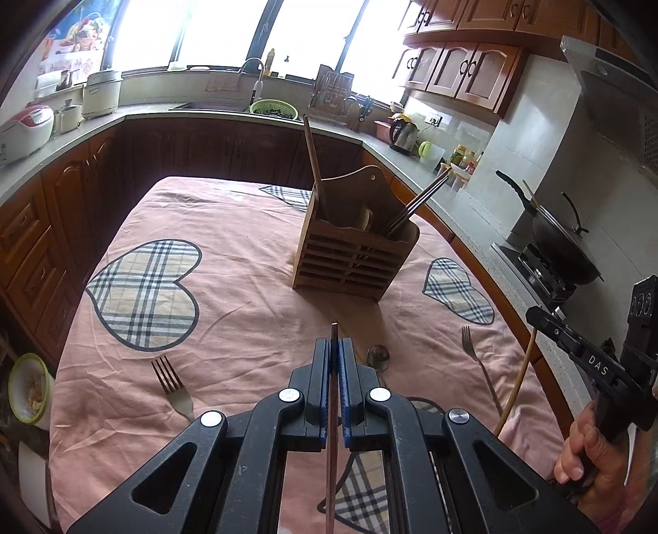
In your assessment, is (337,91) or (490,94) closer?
(490,94)

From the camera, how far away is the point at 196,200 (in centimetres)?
50.0

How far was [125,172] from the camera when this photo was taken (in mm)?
1132

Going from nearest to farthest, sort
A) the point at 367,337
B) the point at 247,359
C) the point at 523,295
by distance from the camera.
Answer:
the point at 247,359
the point at 367,337
the point at 523,295

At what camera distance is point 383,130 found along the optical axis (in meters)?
1.716

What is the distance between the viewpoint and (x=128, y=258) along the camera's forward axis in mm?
327

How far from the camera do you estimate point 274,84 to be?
4.834ft

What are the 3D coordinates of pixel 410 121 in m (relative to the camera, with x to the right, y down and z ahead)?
(0.584, -1.168, 1.555)

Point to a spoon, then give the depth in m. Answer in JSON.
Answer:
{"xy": [378, 355], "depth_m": 0.341}

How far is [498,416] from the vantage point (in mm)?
326

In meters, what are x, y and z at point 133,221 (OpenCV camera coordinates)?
(-0.391, -0.120, 0.393)

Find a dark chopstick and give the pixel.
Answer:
(332, 431)

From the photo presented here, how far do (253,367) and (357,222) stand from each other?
0.251m

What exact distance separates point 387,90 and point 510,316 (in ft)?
7.085

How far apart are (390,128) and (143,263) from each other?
179.1cm

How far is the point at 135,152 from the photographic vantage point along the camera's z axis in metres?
1.072

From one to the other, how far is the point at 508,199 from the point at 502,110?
1.394 feet

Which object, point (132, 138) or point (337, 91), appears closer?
point (132, 138)

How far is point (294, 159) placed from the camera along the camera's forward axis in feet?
4.698

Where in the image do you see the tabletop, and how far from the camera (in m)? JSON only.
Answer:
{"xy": [255, 312], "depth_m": 0.345}
